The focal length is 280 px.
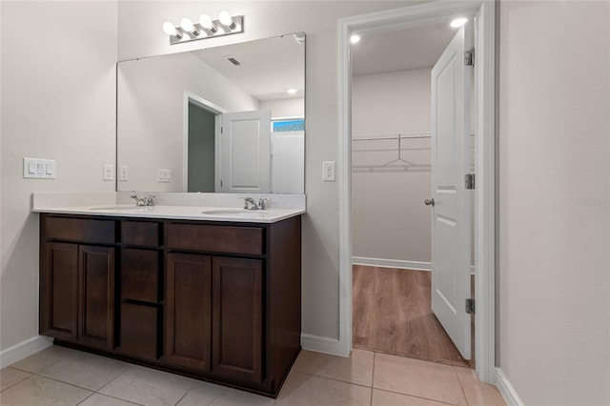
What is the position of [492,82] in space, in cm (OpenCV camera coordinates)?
(95, -61, 144)

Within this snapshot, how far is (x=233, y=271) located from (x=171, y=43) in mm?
1810

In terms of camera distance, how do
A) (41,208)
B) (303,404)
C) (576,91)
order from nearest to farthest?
(576,91), (303,404), (41,208)

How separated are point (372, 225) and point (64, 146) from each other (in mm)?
3136

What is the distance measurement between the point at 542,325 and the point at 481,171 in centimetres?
75

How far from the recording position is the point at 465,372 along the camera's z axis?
155 centimetres

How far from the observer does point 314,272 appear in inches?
69.3

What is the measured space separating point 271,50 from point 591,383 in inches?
83.5

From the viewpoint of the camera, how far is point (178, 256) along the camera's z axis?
55.7 inches

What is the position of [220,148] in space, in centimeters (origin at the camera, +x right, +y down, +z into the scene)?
(-60, -39, 202)

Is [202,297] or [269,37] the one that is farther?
[269,37]

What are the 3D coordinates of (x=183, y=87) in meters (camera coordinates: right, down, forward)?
(-0.90, -0.86, 2.10)

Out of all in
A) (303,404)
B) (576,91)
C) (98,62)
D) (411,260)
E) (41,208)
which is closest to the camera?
(576,91)

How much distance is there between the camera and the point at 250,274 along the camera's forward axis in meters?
1.30

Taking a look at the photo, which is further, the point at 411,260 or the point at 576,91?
the point at 411,260

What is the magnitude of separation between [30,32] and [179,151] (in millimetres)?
1001

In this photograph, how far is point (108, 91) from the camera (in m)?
2.14

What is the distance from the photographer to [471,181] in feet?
5.22

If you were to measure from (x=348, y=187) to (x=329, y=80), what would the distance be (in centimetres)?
66

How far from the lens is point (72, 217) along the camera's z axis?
5.31 ft

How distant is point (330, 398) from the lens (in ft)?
4.39

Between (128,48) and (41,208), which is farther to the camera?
(128,48)

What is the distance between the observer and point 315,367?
5.19ft
